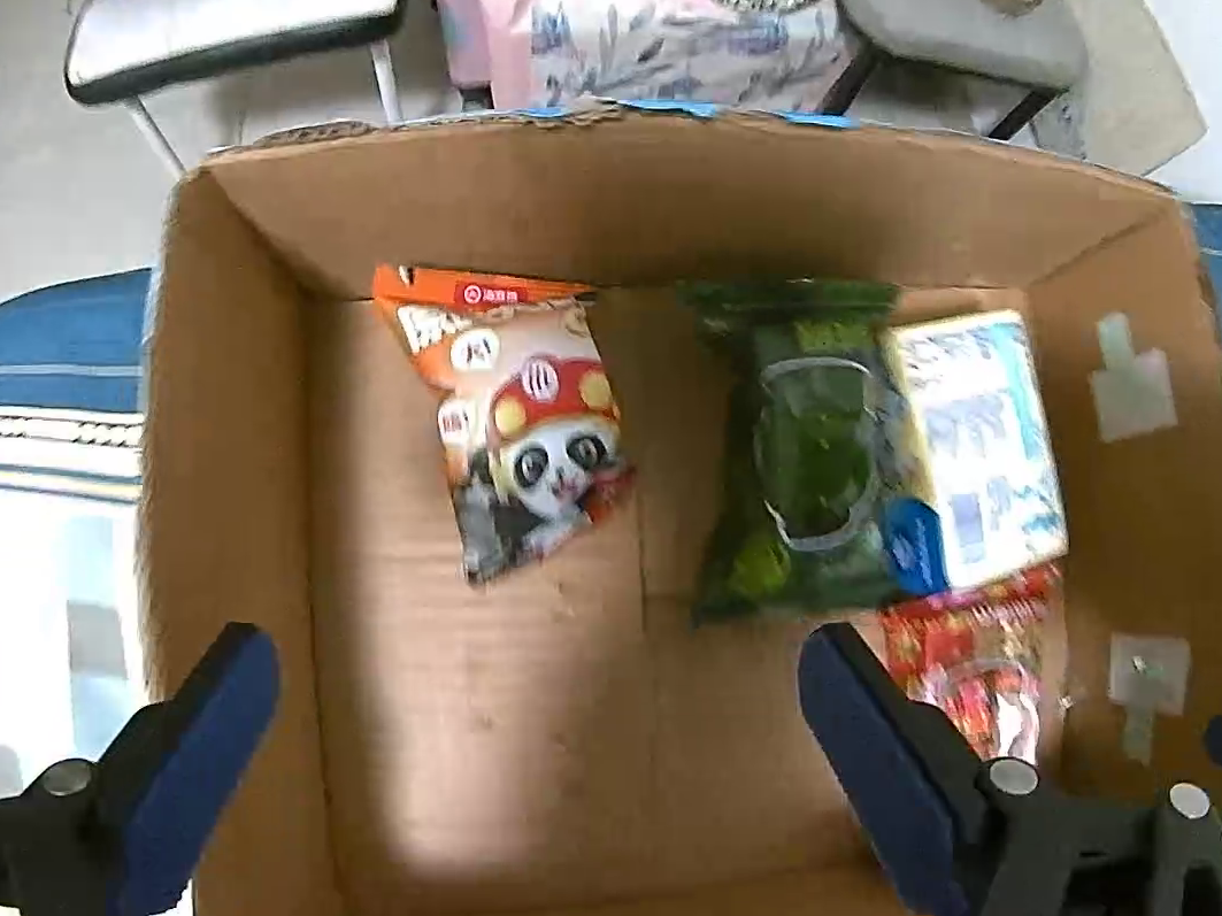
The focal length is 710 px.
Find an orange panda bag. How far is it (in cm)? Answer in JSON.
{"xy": [506, 351], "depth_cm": 21.0}
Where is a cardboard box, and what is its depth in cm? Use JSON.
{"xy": [538, 844], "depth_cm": 23.0}
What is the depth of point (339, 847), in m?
0.22
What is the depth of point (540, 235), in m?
0.22
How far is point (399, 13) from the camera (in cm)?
66.2
